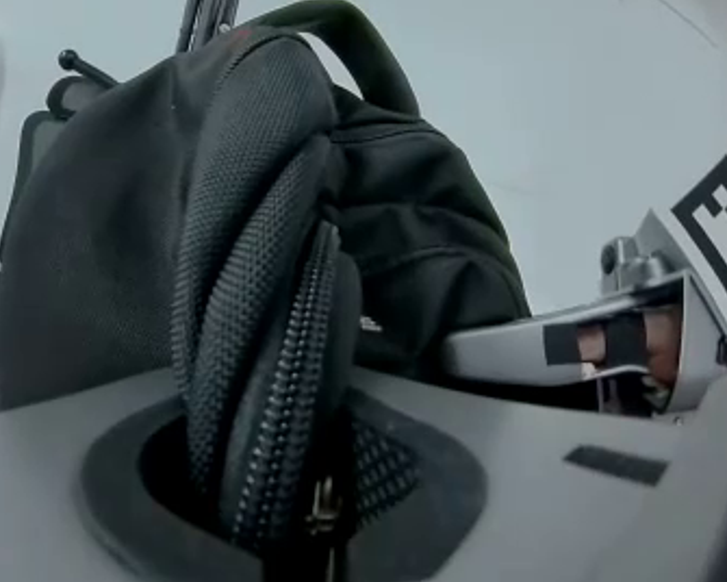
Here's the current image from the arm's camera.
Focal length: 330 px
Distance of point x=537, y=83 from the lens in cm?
100.2 centimeters.

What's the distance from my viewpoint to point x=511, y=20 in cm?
90.3 centimeters.

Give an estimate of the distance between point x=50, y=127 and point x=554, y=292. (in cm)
188.9 centimeters.

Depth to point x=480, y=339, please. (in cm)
17.6 centimeters.

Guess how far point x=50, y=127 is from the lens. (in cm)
60.4 centimeters.

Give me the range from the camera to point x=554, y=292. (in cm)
130.6 centimeters.

